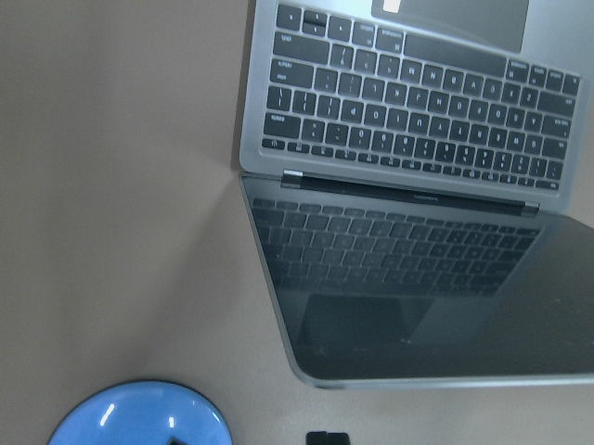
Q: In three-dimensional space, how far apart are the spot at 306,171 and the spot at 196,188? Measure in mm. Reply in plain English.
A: The distance separating the spot at 306,171 and the spot at 196,188 is roughly 84 millimetres.
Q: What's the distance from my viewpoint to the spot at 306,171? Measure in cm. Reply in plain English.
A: From the lens, the spot at 306,171 is about 32.9 centimetres away.
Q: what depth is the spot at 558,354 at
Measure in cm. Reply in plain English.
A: Along the camera's viewing axis, the spot at 558,354 is 16.3 centimetres out.
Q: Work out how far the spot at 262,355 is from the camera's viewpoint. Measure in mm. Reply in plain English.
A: The spot at 262,355 is at a depth of 353 millimetres.
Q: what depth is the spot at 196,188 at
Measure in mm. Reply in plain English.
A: The distance between the lens and the spot at 196,188 is 317 millimetres.
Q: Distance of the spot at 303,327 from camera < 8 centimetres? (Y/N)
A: N
